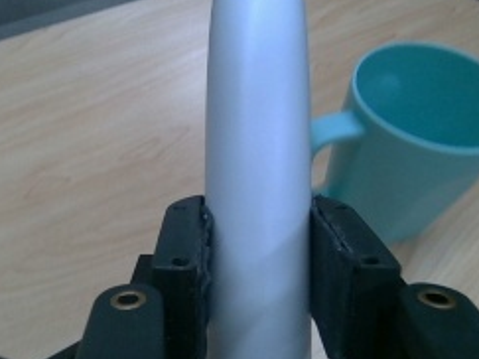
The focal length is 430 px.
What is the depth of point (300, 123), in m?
0.10
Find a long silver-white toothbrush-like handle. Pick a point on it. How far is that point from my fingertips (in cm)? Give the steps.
Where the fingertips would meet: at (249, 214), depth ≈ 11.2 cm
Long silver-white toothbrush-like handle: at (257, 148), depth ≈ 9.3 cm
Ahead = object depth - fingertip depth = 9.3 - 11.2 = -1.9 cm
Right of the fingertips ≈ 0.0 cm
Down from the fingertips ≈ -1.5 cm
Straight-line distance = √(ahead² + right² + down²) = √((-1.9)² + 0.0² + (-1.5)²) = 2.4 cm
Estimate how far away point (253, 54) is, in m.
0.09
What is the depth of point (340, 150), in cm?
23.8
